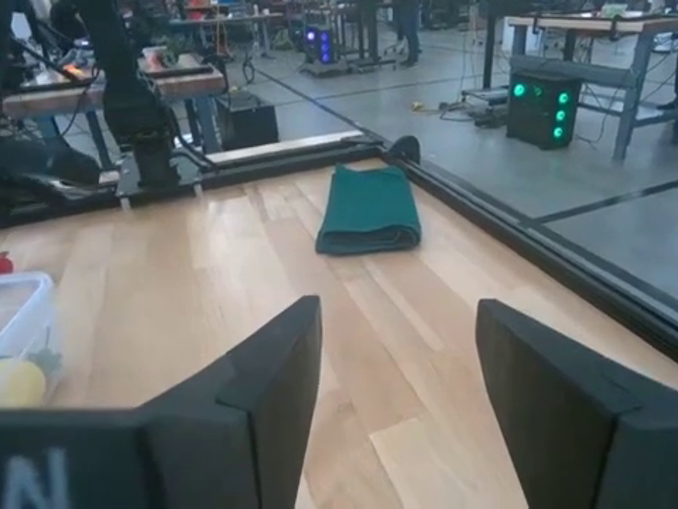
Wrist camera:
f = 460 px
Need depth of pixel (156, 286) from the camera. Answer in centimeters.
50.0 cm.

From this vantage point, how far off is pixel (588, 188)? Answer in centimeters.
250.9 cm.

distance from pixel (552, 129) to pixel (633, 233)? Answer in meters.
1.198 m.

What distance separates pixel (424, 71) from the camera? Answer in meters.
4.680 m.

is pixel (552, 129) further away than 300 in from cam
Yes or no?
No.

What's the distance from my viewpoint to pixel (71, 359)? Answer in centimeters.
40.4 cm.

